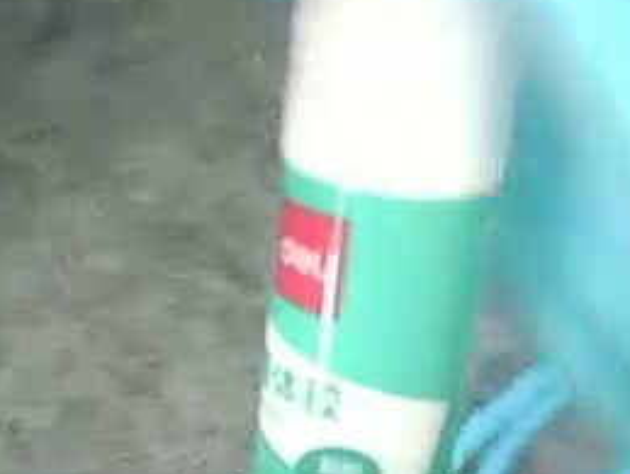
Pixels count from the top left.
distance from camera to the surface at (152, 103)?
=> 210 millimeters
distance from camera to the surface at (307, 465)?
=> 115 millimeters
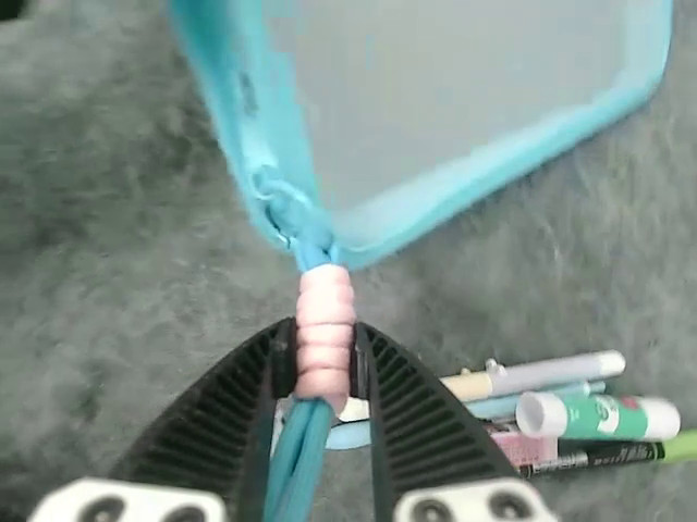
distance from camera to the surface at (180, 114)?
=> 213 millimeters
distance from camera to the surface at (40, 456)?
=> 210 millimeters
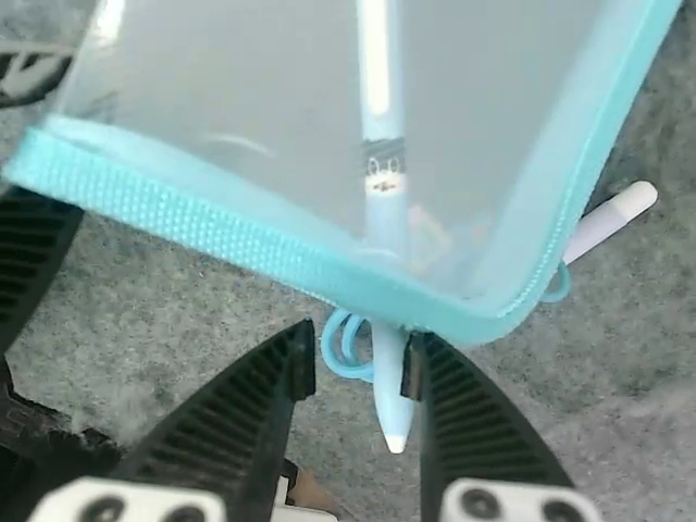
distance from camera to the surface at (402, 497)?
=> 277 millimeters
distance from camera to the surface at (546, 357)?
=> 237 millimeters
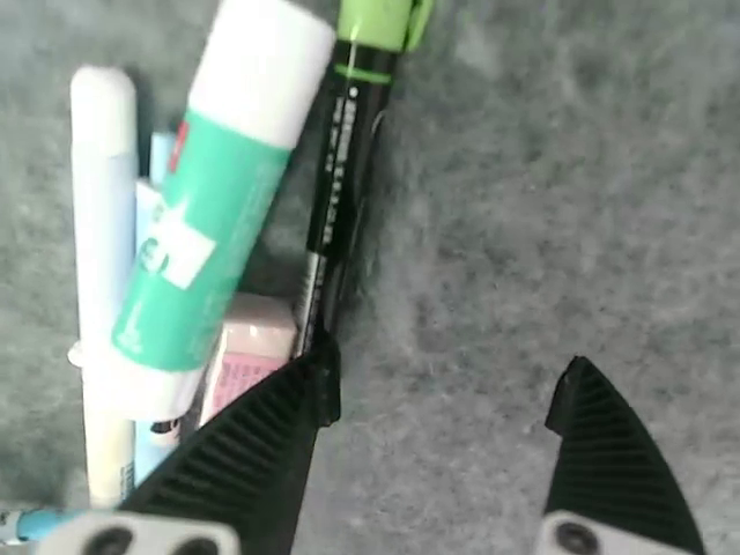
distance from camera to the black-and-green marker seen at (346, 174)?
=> 108 millimeters
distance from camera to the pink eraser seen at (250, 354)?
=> 125 millimeters
